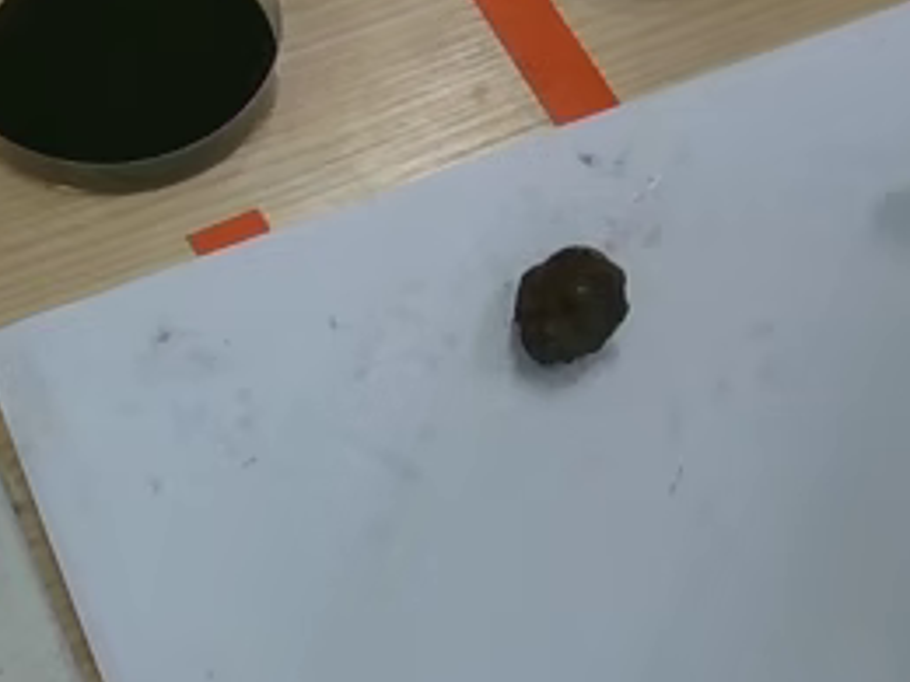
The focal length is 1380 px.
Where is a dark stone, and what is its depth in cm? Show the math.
Location: (572, 306)
Edge pixels: (525, 349), (611, 263)
Span in the image = √((611 - 525)² + (349 - 263)²) = 122 px
Actual span ≈ 2.9 cm
Distance from the camera = focal length · actual span / span in the image = 1380 · 2.9 / 122 = 32.8 cm
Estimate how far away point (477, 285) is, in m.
0.341
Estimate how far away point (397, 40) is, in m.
0.378
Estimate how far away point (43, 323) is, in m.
0.333
